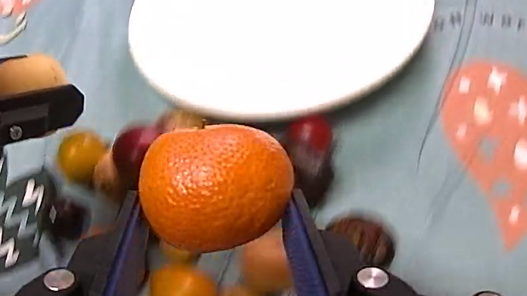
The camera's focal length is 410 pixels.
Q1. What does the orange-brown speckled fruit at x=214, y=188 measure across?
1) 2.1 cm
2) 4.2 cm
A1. 2

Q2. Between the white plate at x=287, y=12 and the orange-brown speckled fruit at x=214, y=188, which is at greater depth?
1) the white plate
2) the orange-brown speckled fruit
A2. 1

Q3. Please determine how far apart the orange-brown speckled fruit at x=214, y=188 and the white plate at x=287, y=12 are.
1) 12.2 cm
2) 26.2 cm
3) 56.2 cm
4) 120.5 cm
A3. 2

